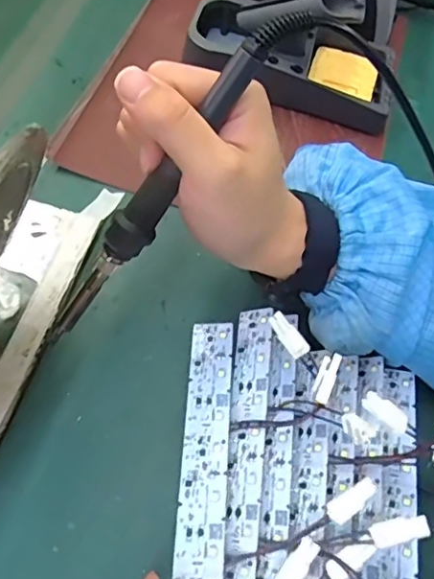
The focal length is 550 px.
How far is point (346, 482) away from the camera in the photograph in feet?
1.003

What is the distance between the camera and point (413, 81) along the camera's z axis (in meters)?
0.451

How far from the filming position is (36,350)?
33.8 centimetres

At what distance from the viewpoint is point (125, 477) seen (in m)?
0.319

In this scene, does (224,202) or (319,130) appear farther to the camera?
(319,130)

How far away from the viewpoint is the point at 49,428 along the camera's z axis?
0.325m

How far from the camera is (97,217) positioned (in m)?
0.373

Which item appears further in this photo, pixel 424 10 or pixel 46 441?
pixel 424 10

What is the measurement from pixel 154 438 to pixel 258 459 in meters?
0.061

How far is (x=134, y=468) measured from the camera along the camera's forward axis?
321mm

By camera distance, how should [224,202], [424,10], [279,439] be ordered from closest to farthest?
1. [224,202]
2. [279,439]
3. [424,10]

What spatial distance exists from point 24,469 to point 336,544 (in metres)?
0.166

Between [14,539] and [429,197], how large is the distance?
29.7cm

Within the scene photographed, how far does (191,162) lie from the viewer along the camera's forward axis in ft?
0.765

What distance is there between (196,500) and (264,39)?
0.741 ft

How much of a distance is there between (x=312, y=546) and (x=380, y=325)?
0.110 meters

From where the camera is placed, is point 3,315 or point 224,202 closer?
point 224,202

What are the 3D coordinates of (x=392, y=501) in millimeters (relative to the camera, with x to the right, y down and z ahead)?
(96, 115, 311)

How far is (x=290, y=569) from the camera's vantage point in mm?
274

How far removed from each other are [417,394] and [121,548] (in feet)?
0.605

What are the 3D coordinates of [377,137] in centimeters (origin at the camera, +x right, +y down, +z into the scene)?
(13.0, -12.2, 42.5)

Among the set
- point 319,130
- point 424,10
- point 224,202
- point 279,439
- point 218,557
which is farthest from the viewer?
point 424,10

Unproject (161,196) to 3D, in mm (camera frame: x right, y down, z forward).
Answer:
(-26, -44, 259)
